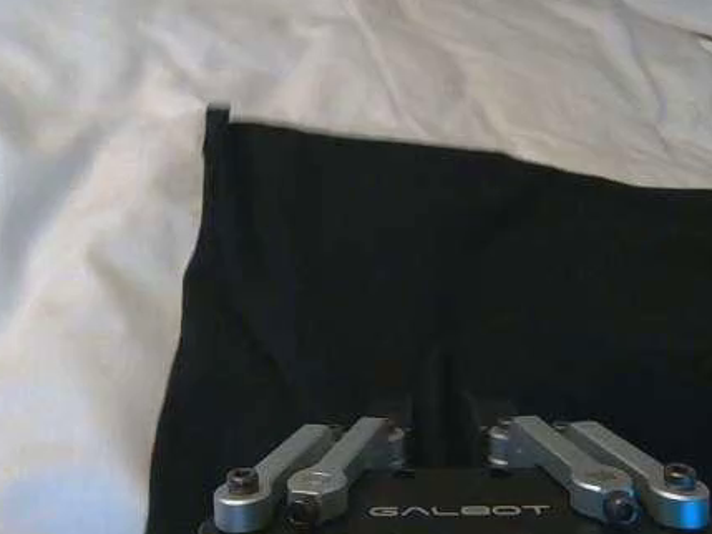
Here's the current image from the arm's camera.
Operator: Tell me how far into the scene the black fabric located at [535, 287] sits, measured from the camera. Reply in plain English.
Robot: Maybe 0.333 m.
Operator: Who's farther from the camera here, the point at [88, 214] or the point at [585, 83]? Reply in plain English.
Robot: The point at [585, 83], I'd say.
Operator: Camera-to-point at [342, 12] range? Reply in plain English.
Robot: Close to 0.764 m.
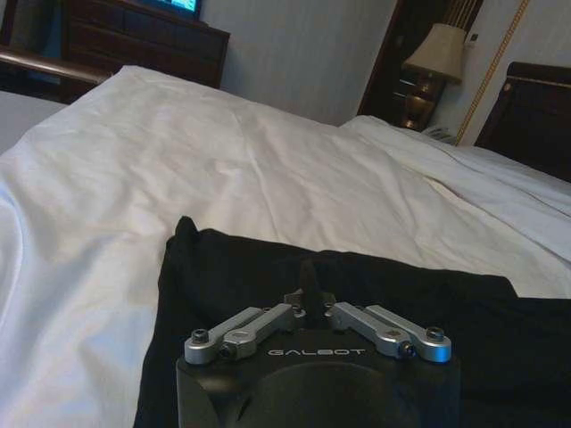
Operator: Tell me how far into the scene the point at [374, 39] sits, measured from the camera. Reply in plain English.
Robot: Maybe 3.494 m.
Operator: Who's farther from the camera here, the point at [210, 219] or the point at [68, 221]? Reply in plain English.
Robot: The point at [210, 219], I'd say.
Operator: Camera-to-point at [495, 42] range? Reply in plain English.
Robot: Close to 2.283 m.
